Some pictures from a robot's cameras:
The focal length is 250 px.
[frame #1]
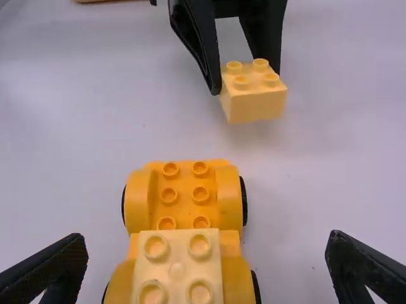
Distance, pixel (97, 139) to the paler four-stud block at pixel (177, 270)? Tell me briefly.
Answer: About 12.9 cm, straight-line.
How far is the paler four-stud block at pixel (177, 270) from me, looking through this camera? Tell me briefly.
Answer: Approximately 8.6 cm.
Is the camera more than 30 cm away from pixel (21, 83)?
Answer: No.
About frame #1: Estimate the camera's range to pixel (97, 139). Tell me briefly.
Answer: It's roughly 18.2 cm from the lens.
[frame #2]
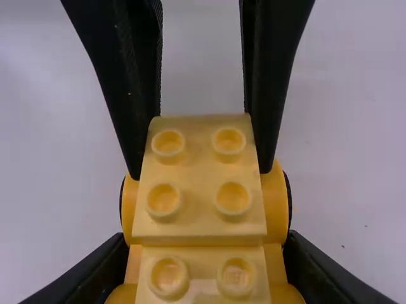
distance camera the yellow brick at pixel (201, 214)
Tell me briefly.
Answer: The depth is 6.2 cm.
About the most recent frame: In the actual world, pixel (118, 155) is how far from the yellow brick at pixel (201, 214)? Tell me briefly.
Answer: ~8.4 cm
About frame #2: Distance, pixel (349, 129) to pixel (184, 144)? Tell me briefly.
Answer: It's about 10.8 cm.
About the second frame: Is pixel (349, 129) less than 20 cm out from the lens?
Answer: Yes.
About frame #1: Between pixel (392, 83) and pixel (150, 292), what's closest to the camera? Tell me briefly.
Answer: That's pixel (150, 292).
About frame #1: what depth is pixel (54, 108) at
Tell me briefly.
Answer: Its depth is about 20.7 cm.
